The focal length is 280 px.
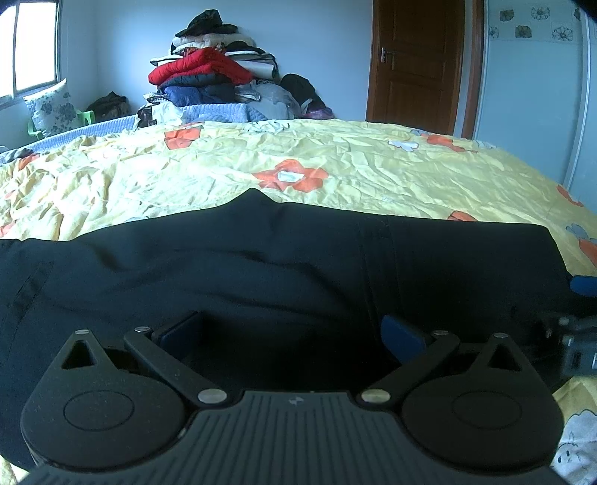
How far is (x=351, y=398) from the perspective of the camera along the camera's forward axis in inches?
2.44

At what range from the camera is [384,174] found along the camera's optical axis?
33.5 cm

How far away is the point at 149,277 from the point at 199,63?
5.540ft

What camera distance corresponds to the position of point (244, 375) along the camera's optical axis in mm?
120

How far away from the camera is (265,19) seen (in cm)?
170.4

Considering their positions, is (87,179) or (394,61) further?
(394,61)

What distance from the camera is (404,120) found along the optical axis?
6.965 ft

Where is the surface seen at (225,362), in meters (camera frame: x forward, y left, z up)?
(0.123, 0.034, -0.055)

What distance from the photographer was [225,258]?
170mm

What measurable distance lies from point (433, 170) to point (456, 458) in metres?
0.404

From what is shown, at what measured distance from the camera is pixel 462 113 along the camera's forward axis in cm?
191.3

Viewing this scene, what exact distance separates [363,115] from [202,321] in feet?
8.136

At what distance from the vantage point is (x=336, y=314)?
147 millimetres

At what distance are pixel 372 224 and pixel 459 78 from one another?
8.482 feet

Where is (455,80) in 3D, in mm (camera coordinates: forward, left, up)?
(1840, -1424, 1505)

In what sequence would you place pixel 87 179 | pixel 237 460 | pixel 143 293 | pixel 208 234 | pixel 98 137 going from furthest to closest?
pixel 98 137 → pixel 87 179 → pixel 208 234 → pixel 143 293 → pixel 237 460

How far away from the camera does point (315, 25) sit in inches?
68.29

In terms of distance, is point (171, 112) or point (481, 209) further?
point (171, 112)

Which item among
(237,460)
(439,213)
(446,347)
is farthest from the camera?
(439,213)

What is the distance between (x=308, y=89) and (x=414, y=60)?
979 mm

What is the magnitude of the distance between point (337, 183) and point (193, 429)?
291 mm

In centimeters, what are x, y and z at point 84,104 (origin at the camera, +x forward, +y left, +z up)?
(174.1, 194.2, 133.4)

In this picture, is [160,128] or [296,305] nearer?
[296,305]
